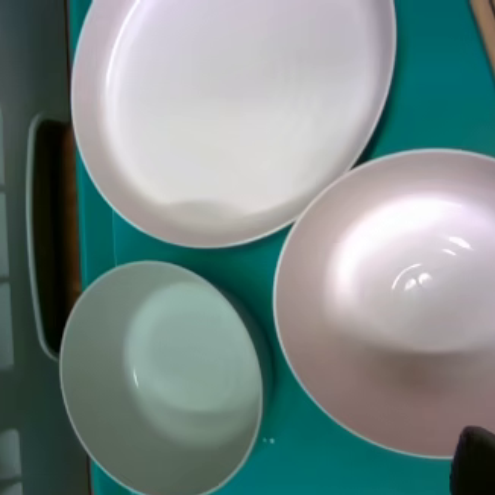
[request] The gripper must shift which way to line up with the teal tray located at (325, 491), left or right? Format: JSON
[reply] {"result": "right"}
[request] Need to know: does aligning with the white bowl located at (163, 349) require a leftward move of the jaws? Format: JSON
[reply] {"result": true}
[request] Along the approach direction, how far is the teal tray located at (325, 491) past the fingertips, in metres? Format: JSON
[reply] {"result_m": 0.12}
[request] The white bowl located at (163, 349) is how far from the camera, in metres? Format: JSON
[reply] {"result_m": 0.30}
